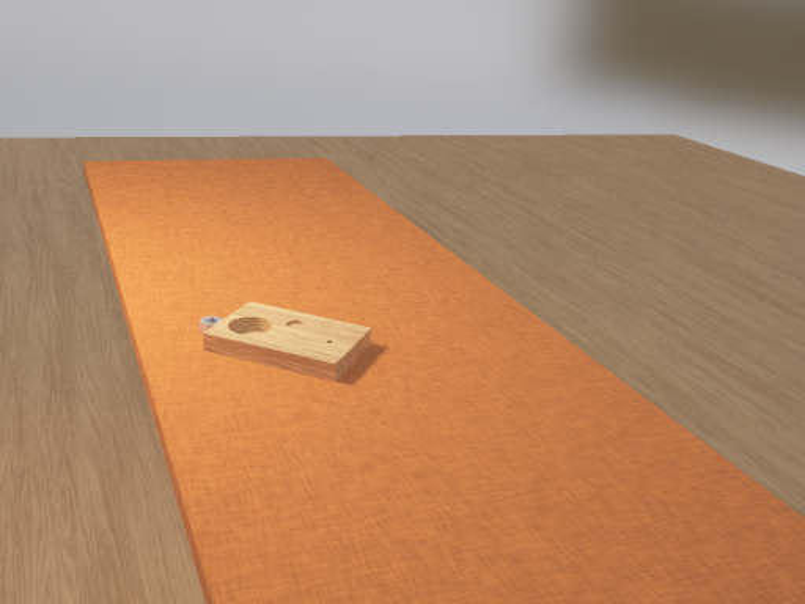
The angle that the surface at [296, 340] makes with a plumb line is 90°.
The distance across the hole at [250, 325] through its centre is 5.4 cm.
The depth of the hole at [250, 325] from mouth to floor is 1.9 cm.
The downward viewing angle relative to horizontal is 22°.
